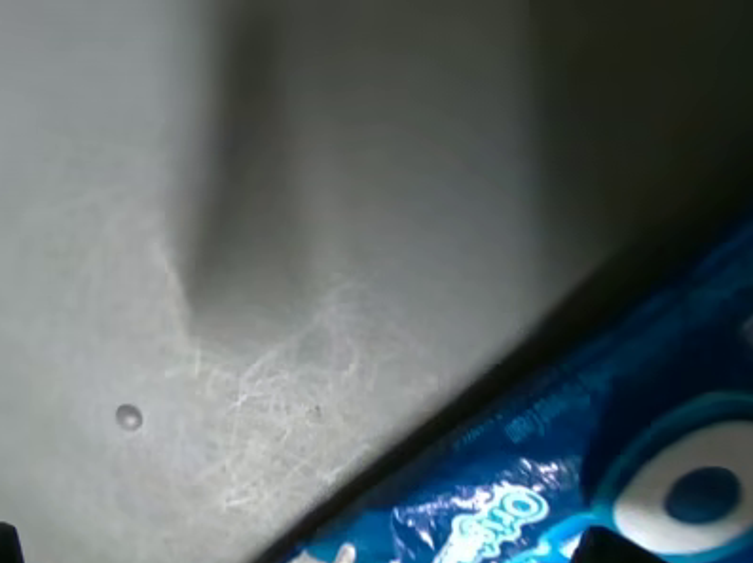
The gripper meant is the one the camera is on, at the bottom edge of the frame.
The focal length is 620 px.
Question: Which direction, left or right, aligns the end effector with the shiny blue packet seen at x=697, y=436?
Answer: Confirmed: right.

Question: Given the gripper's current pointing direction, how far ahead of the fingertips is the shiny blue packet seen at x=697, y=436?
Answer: Around 0.5 in forward.

